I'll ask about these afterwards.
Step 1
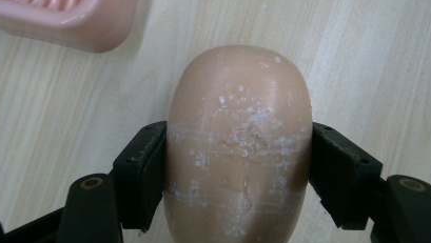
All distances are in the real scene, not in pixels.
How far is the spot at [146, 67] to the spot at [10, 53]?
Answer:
Around 0.081 m
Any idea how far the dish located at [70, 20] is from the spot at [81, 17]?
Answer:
Around 0.005 m
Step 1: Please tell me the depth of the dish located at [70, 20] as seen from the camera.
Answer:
Around 0.102 m
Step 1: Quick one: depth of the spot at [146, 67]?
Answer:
Around 0.134 m
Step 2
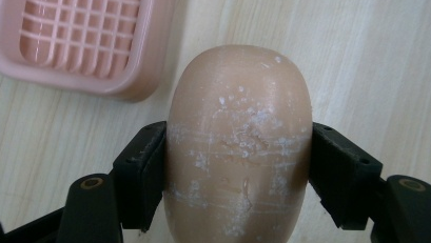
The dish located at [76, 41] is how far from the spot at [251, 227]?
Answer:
Around 0.128 m
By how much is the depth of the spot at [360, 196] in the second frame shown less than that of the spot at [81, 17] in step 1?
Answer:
0.034 m
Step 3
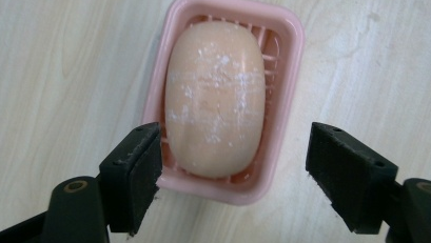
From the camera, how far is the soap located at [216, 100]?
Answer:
Around 0.122 m
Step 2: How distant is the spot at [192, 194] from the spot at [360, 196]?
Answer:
Around 0.052 m
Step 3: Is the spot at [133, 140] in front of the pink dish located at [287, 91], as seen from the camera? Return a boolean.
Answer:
True
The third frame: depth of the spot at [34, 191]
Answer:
Around 0.175 m
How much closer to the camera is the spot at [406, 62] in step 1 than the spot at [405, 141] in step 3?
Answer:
0.030 m
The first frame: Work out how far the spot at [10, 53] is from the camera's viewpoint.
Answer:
Around 0.135 m
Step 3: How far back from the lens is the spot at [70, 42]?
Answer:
Around 0.172 m
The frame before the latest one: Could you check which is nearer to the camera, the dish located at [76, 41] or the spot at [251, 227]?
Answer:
The spot at [251, 227]
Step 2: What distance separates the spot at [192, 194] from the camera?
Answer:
Around 0.077 m
